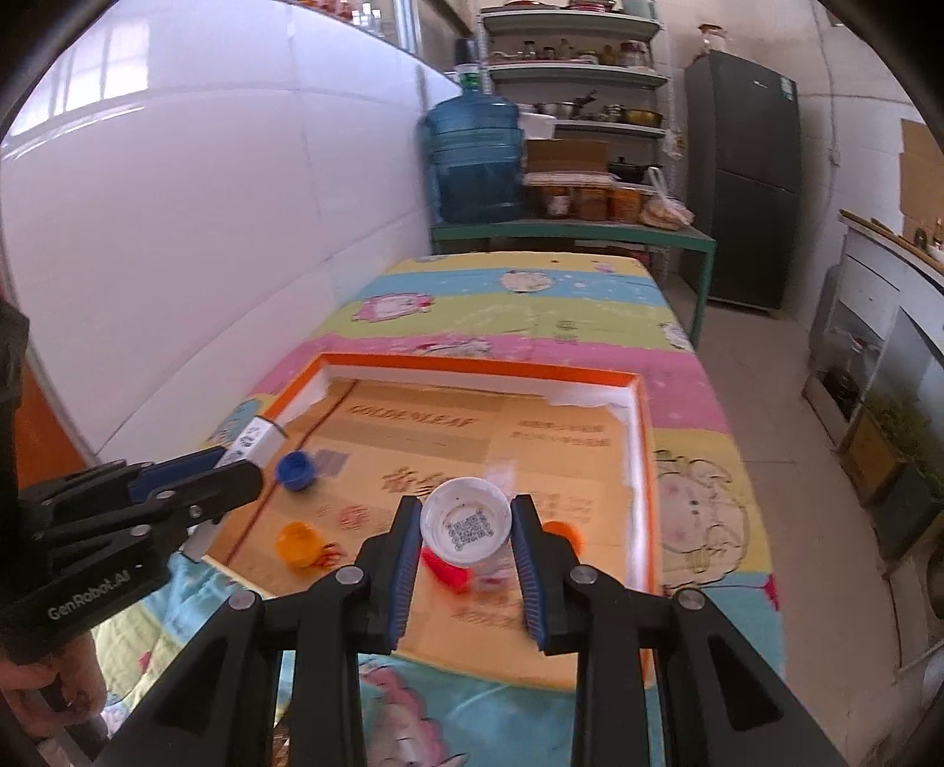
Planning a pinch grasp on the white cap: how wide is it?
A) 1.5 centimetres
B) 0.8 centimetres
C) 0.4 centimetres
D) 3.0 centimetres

D) 3.0 centimetres

